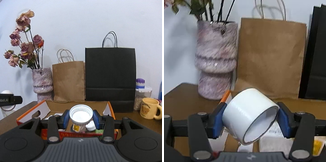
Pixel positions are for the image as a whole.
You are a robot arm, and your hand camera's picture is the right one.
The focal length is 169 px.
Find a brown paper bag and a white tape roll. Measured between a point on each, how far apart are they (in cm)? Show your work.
Brown paper bag: at (271, 58), depth ≈ 50.5 cm
White tape roll: at (249, 115), depth ≈ 11.7 cm
Difference across the image ≈ 8.1 cm
Depth difference = 50.5 − 11.7 = 38.8 cm
Straight-line distance = √(difference across the image² + depth difference²) = √(8.1² + 38.8²) = 39.6 cm
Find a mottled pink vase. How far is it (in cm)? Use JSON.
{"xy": [216, 60], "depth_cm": 47.4}
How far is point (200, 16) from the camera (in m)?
0.486
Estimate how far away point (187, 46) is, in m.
0.614
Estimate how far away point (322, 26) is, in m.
0.422
